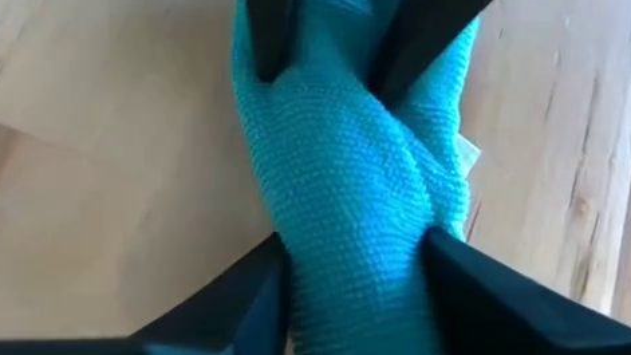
depth margin pixel column 602, row 268 over pixel column 277, row 298 ... 2.9 cm.
pixel column 287, row 271 depth from viewpoint ... 9.0 cm.
lens-to-pixel column 232, row 54 distance ... 10.5 cm.
distance from camera to pixel column 12, row 38 ... 9.9 cm.
